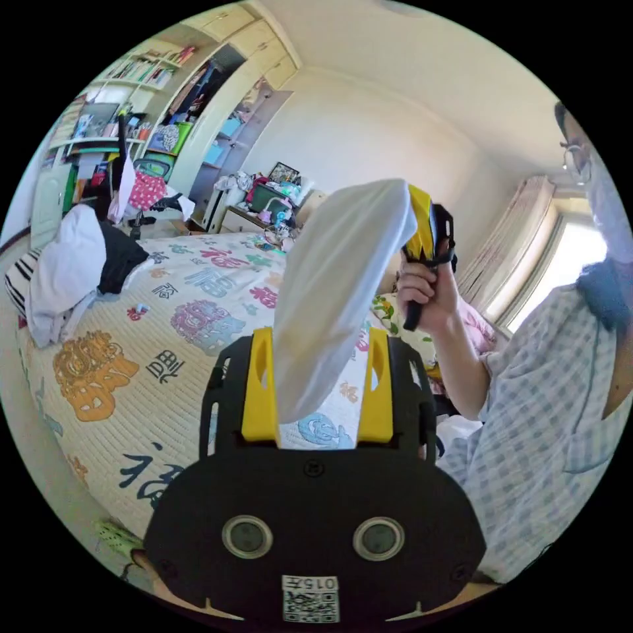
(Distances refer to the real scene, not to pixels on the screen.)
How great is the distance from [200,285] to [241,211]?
5.149ft

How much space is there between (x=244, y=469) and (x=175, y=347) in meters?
0.414

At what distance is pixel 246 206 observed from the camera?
1758mm

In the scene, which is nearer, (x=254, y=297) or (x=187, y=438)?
(x=187, y=438)

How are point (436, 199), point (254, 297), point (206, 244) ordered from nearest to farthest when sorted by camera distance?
point (254, 297) < point (206, 244) < point (436, 199)

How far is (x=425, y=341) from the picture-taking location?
998 mm

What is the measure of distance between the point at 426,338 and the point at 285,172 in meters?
2.389

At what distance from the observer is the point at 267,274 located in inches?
33.49

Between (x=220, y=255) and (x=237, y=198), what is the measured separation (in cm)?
144.5

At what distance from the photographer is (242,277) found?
695 millimetres

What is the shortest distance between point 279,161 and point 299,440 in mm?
2777

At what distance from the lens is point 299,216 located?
1.902 m

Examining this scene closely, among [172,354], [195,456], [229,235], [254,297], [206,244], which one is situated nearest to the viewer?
[195,456]

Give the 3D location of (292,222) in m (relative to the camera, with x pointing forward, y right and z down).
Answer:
(1.862, -0.308, -1.099)

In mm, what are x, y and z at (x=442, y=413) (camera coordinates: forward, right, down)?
(607, 501, 374)

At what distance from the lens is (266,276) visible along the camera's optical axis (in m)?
0.838

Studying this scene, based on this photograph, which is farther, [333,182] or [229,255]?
[333,182]

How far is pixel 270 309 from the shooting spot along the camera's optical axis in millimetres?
660

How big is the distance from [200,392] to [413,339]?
1.128 metres

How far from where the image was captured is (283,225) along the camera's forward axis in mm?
1725

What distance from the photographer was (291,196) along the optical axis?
171.3 centimetres

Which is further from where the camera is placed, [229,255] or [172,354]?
[229,255]

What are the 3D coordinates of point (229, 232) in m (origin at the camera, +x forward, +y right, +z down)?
(1.686, -0.966, -0.948)
